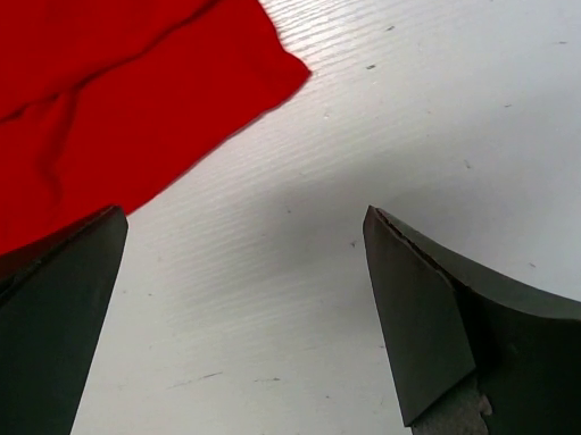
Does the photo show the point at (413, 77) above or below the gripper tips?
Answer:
above
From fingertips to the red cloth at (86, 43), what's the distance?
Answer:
6.4 in
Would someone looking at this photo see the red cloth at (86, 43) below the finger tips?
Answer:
no
